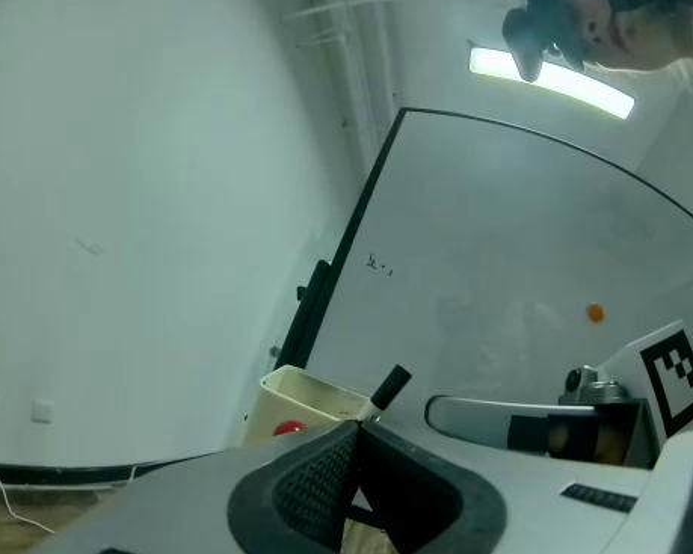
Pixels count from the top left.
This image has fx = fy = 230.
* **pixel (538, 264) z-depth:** 13 inches
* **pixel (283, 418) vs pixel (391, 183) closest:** Pixel (283, 418)
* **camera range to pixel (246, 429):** 7 inches
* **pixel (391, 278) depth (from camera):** 14 inches
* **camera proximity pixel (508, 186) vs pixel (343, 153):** Pixel (508, 186)
